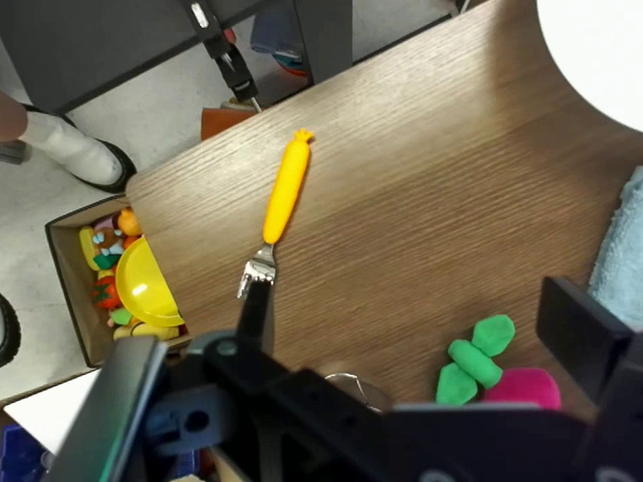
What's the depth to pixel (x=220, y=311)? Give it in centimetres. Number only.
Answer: 43
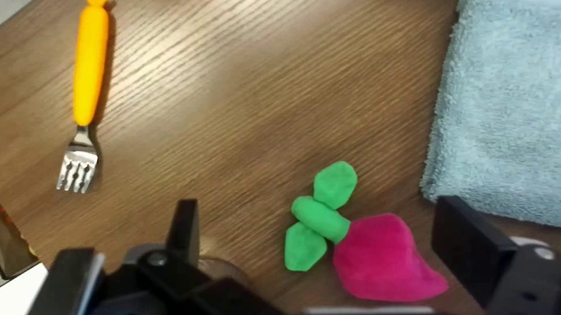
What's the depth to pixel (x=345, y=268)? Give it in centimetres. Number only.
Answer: 32
